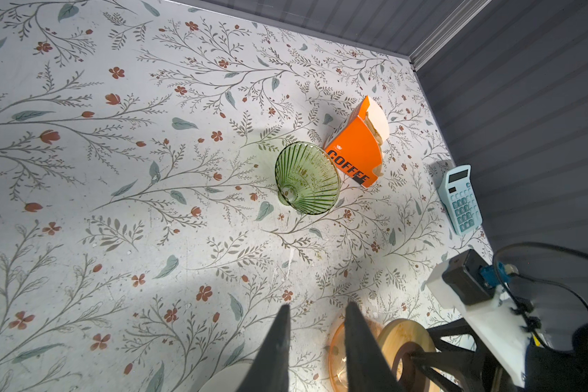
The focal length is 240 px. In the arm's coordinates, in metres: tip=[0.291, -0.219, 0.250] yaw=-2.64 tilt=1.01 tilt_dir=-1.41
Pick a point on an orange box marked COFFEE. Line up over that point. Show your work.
Orange box marked COFFEE: at (356, 141)
Going straight down, the gripper lands at: (222, 312)
Error right in the picture ~ 0.155 m
Error up in the picture ~ 0.226 m
Picture right, in the arm's axes = (cos(yaw), sin(yaw)) = (cos(-2.64), sin(-2.64)) = (-0.877, -0.481)
Picture up, in the arm's axes = (-sin(yaw), cos(yaw)) = (0.481, -0.877)
Move = error right * picture right + error up * picture up = 0.155 * (-0.877, -0.481) + 0.226 * (0.481, -0.877) = (-0.027, -0.273) m
Goal = tip + move = (0.291, -0.219) + (-0.027, -0.273) = (0.264, -0.492) m
Distance to move = sqrt((-0.027)**2 + (-0.273)**2) = 0.274 m
Lined up to begin with (within 0.02 m)? 0.274 >= 0.02, so no
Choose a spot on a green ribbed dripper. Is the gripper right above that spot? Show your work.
Green ribbed dripper: at (307, 176)
Going straight down, the gripper lands at: (222, 312)
Error right in the picture ~ 0.088 m
Error up in the picture ~ 0.171 m
Picture right, in the arm's axes = (cos(yaw), sin(yaw)) = (cos(-2.64), sin(-2.64)) = (-0.877, -0.481)
Picture up, in the arm's axes = (-sin(yaw), cos(yaw)) = (0.481, -0.877)
Move = error right * picture right + error up * picture up = 0.088 * (-0.877, -0.481) + 0.171 * (0.481, -0.877) = (0.005, -0.192) m
Goal = tip + move = (0.291, -0.219) + (0.005, -0.192) = (0.296, -0.411) m
Distance to move = sqrt(0.005**2 + (-0.192)**2) = 0.192 m
Lined up (within 0.02 m)? 0.192 >= 0.02, so no
